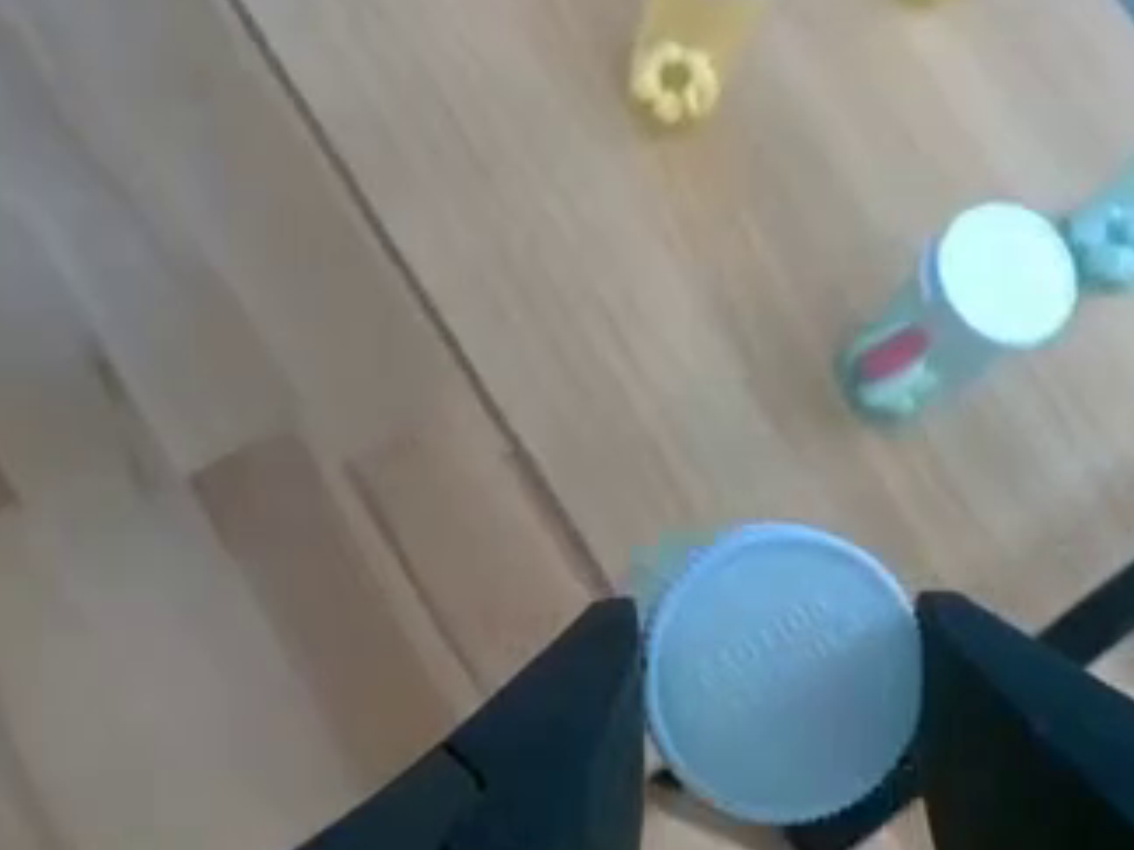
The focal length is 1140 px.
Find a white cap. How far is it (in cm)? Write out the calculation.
Pixel: (778, 641)
Edges: (782, 526), (782, 820)
Size in pixels = 820 − 526 = 294 px
Real size ≈ 2.6 cm
Depth = focal length × real size / size in pixels = 1140 × 2.6 / 294 = 10.1 cm
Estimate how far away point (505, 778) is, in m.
0.070
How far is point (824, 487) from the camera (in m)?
0.250
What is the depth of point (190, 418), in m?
0.367
